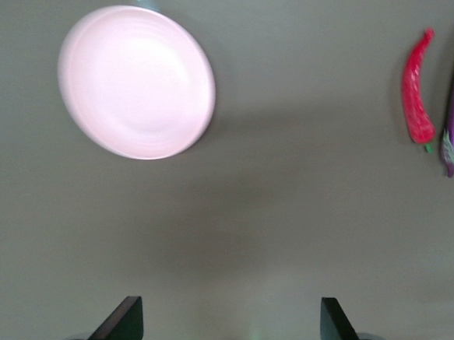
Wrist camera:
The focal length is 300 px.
1. Assuming the camera doesn't move, which way should the pink plate seen at (136, 82) be pushed sideways so it sits in the horizontal centre of the image?
right
2. Lateral avoidance of the red chili: which direction should the gripper move?
left
